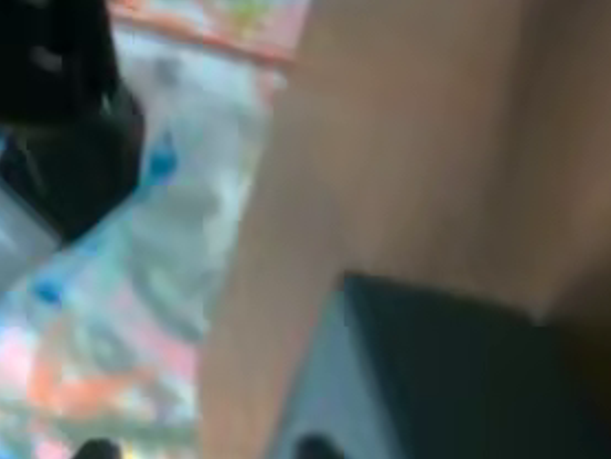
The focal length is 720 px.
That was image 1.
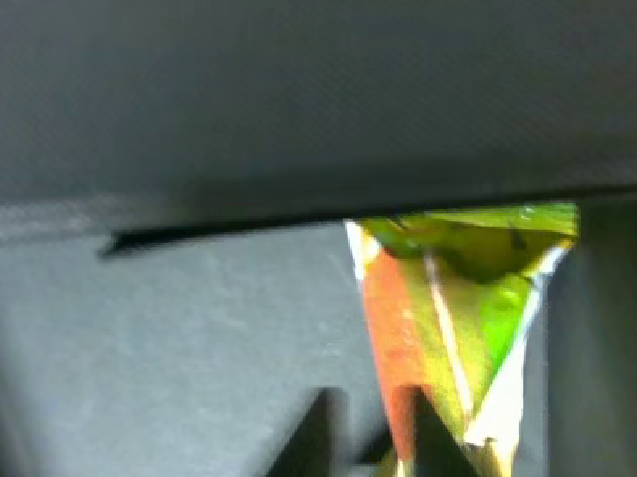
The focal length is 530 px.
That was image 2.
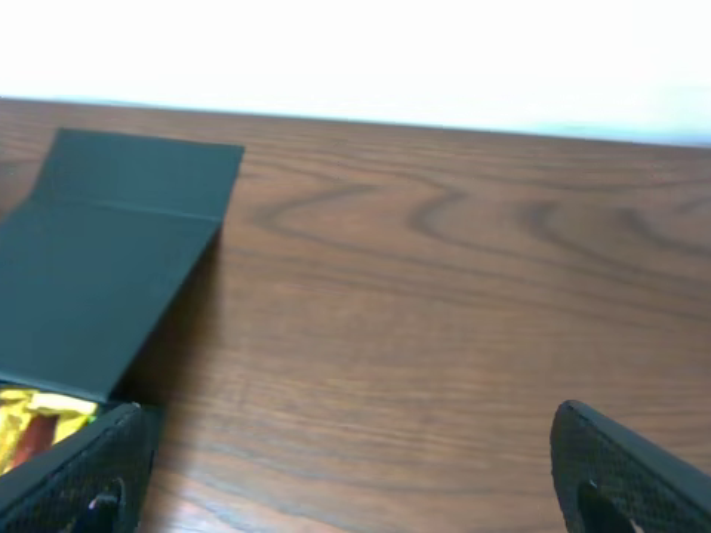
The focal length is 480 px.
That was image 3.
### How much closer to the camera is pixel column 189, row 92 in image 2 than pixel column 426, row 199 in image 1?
35.3 cm.

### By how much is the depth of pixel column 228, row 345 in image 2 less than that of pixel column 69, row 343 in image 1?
110.1 cm.

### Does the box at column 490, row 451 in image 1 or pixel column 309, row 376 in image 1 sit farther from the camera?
Pixel column 309, row 376 in image 1.

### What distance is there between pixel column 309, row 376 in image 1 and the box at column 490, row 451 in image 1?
About 8.0 cm.

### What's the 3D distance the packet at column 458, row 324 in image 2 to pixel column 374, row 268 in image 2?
About 2.3 cm.

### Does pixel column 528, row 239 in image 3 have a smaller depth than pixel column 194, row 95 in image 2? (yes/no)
No.

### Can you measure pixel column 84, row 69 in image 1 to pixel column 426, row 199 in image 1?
About 23.8 cm.

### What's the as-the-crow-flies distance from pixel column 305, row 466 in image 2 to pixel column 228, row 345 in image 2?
About 9.9 cm.

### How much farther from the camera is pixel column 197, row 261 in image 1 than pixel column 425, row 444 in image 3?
90.2 cm.

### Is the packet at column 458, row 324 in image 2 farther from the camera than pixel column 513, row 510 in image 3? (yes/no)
No.

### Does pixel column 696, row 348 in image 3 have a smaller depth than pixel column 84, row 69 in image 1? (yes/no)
No.

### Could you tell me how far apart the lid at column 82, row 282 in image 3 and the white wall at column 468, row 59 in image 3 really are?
About 35.2 cm.

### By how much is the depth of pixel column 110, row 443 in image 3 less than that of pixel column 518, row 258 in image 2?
3.0 cm.

